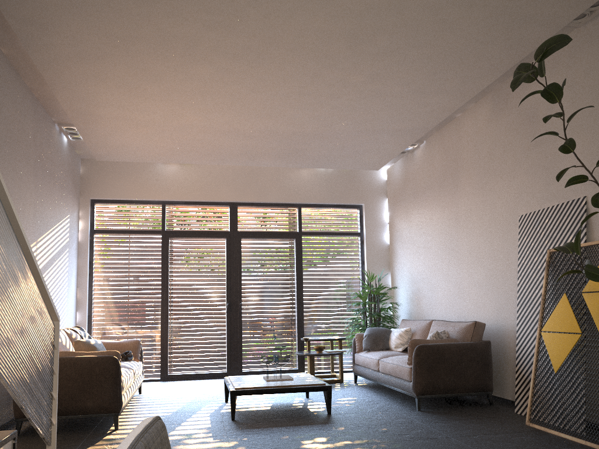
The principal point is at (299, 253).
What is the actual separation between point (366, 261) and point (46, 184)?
16.8 ft

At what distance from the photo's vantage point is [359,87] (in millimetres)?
5531

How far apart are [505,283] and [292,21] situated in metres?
3.55

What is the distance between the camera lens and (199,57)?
15.7 ft

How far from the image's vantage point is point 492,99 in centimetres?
598

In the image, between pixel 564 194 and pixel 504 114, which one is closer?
pixel 564 194

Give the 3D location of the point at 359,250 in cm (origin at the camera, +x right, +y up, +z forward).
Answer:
(106, 4, 917)

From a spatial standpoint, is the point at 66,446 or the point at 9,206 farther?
the point at 66,446

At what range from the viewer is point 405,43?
15.2 feet

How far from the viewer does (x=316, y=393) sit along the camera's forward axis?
6.67 m

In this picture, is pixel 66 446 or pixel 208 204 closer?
pixel 66 446

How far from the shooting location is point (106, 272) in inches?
326

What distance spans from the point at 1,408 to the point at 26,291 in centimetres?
298

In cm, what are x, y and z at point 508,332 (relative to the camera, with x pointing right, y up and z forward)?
(229, -87, 568)

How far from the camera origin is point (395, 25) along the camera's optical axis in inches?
170

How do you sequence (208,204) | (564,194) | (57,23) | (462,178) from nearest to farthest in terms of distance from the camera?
(57,23)
(564,194)
(462,178)
(208,204)

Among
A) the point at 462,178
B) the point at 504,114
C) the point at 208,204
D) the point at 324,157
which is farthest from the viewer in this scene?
the point at 208,204

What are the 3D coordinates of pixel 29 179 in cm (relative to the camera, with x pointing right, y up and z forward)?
(-295, 81, 567)

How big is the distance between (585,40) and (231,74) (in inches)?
128

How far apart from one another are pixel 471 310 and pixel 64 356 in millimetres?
4610

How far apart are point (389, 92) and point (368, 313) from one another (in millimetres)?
4281

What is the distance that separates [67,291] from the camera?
7384 mm

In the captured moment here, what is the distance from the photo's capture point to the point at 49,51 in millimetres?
4627
